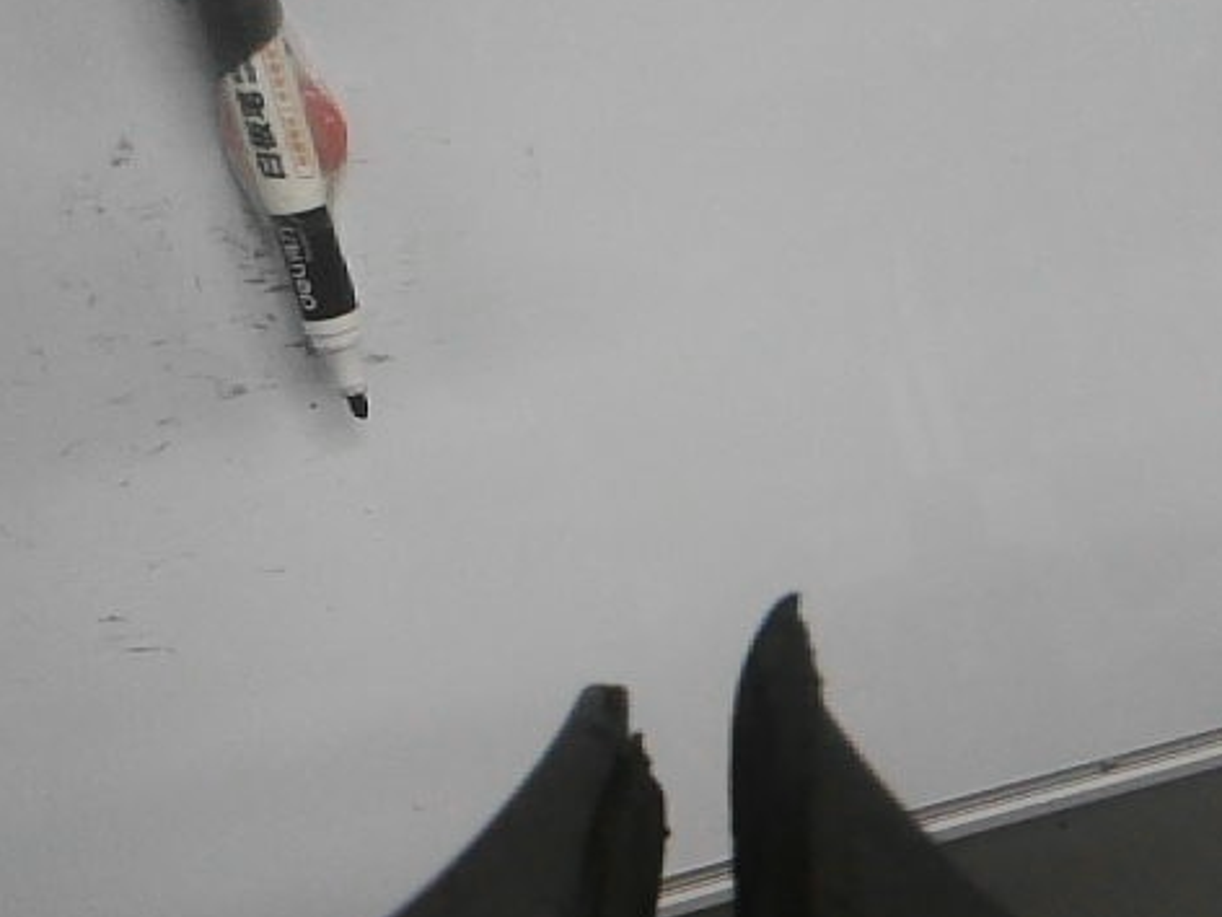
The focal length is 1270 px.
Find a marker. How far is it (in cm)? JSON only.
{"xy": [265, 107], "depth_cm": 30.0}
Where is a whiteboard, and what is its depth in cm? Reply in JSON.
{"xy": [990, 283], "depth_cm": 38.7}
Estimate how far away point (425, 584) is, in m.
0.389
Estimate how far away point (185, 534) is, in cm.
36.6
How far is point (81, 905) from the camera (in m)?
0.409
